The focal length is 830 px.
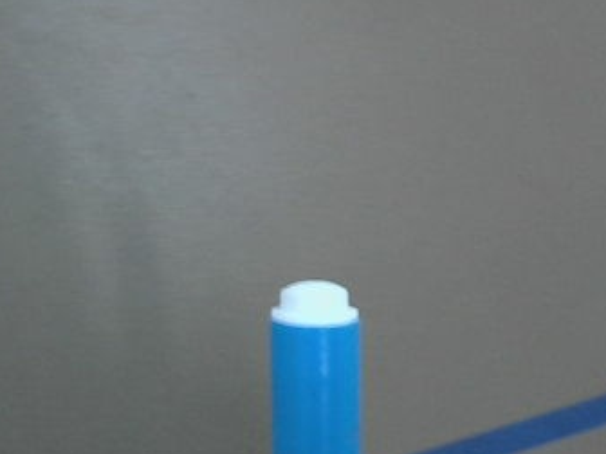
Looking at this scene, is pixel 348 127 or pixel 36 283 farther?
pixel 348 127

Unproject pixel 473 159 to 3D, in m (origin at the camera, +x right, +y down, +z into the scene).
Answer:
(0.070, -0.028, 0.348)

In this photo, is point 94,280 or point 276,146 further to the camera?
point 276,146

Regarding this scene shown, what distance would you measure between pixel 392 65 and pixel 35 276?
17.3cm

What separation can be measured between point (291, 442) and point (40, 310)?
7.34 inches

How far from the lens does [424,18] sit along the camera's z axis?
371 millimetres

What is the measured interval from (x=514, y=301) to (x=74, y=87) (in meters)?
0.195

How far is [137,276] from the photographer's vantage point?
312mm

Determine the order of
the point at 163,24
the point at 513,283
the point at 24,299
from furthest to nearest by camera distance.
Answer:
the point at 163,24 → the point at 513,283 → the point at 24,299

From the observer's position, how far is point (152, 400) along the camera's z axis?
297 millimetres

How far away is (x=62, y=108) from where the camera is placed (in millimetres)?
333

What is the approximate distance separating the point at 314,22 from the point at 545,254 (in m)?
0.138

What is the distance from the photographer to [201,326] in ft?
1.012

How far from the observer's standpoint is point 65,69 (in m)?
0.339

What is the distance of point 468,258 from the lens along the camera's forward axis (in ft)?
1.090

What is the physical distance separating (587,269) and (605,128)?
0.215ft

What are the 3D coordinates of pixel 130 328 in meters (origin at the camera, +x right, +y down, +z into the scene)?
(-0.063, 0.037, 0.305)

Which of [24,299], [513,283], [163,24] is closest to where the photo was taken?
[24,299]

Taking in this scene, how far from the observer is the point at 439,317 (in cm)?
32.2

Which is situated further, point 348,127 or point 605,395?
point 348,127

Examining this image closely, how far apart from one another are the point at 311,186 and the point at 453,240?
0.196 feet

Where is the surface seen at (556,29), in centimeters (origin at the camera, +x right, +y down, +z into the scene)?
(11.4, -8.9, 37.8)

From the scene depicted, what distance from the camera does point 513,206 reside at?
343 mm
